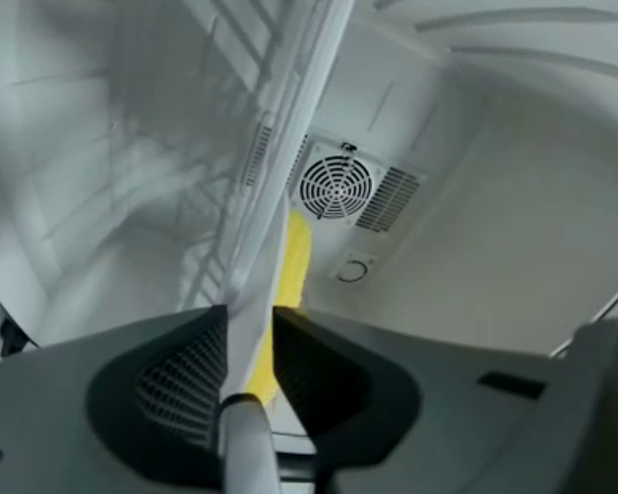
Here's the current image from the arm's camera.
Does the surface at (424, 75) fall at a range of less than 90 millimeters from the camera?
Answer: No.
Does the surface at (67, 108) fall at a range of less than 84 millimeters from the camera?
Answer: No.
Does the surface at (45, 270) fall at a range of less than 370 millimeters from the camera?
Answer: Yes.
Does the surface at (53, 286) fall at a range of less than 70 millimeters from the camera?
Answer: No.
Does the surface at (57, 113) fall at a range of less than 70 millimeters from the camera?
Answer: No.
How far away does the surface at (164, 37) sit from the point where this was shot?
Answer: 140 millimeters.
